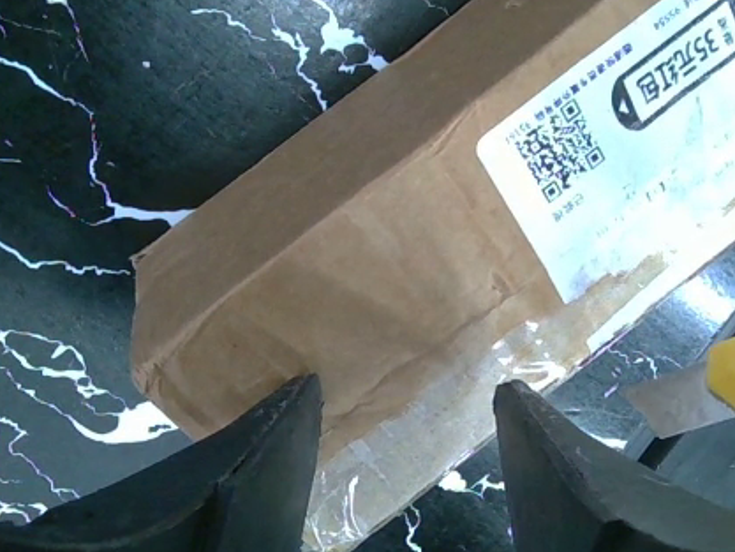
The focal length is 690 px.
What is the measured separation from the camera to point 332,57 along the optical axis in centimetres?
19.6

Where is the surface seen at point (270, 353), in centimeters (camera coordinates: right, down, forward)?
(-2.0, 1.6, 14.2)

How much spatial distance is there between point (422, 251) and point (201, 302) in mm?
46

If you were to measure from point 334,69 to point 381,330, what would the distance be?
3.43 inches

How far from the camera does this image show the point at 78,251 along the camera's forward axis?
0.637 feet

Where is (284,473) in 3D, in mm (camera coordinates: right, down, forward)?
(-15, 36, 126)

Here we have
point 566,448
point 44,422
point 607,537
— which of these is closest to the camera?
point 607,537

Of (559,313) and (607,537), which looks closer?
(607,537)

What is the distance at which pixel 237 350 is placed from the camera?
0.141 metres

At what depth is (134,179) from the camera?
192mm

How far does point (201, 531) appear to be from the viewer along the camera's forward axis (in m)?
0.077

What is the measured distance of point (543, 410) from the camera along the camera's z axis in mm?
119

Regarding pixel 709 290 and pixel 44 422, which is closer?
pixel 44 422

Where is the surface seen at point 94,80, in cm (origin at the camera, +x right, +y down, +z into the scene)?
(-6.9, -5.0, 18.1)

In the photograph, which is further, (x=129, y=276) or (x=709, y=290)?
(x=709, y=290)

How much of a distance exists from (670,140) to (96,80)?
141 mm

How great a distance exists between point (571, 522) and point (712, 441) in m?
0.256

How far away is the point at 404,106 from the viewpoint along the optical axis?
149 mm

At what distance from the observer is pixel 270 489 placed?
0.112 m

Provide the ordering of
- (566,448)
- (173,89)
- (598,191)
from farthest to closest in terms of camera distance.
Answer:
(173,89)
(598,191)
(566,448)

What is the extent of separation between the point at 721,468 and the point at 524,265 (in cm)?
22.4

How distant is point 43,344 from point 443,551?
17.1cm

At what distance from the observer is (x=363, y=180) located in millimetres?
138
